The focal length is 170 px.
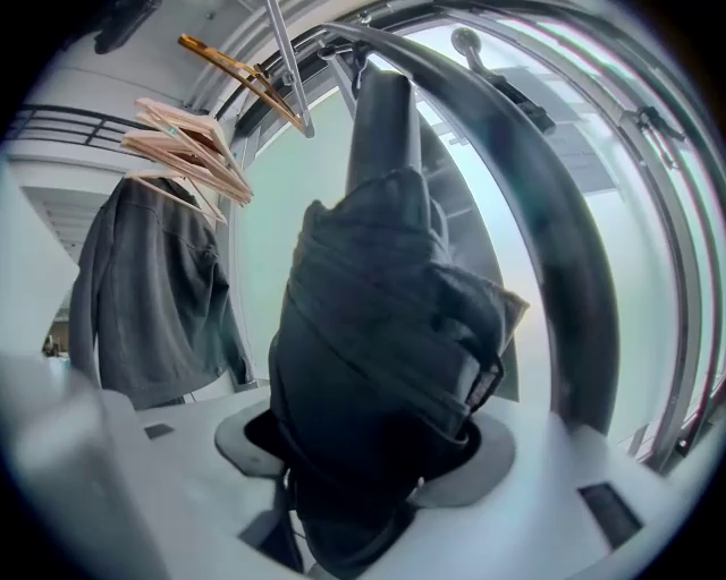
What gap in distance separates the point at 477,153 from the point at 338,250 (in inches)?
17.05

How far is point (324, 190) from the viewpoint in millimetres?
448

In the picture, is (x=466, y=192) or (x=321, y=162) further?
(x=321, y=162)

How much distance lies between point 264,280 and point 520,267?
736 mm

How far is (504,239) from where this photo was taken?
0.265 meters

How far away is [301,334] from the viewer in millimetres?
82

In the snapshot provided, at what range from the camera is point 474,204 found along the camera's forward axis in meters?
0.278

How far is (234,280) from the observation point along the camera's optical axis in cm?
69.6

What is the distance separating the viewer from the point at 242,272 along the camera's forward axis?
0.684 meters

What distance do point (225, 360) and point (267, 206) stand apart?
61.4 cm

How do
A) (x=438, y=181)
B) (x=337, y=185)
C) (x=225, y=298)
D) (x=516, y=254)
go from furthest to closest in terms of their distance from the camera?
(x=225, y=298) > (x=337, y=185) > (x=438, y=181) > (x=516, y=254)

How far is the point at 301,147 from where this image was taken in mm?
526

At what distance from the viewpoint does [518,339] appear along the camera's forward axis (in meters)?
0.258

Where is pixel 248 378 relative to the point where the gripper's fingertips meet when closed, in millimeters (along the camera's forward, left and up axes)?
(437, 432, -271)

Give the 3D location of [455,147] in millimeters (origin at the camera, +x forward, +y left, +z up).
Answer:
(292, -208, 334)

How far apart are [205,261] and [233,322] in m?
0.239

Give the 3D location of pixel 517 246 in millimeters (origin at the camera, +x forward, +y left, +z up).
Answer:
(253, -289, 90)

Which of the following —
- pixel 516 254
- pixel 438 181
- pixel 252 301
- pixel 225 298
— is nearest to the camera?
pixel 516 254

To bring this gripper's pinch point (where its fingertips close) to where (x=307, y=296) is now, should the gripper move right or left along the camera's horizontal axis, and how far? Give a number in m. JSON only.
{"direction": "left", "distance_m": 0.021}

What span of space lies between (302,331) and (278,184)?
74.2cm

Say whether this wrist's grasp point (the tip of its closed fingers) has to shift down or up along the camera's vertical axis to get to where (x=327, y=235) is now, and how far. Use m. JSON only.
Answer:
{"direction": "up", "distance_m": 0.084}

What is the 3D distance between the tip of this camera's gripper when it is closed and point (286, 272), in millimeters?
497

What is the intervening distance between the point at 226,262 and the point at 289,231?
450mm

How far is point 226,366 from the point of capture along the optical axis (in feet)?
1.596

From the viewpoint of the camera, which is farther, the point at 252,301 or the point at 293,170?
the point at 252,301

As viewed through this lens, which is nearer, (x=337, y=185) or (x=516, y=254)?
(x=516, y=254)

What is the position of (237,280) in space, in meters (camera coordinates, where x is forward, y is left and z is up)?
(0.708, 0.601, 0.066)
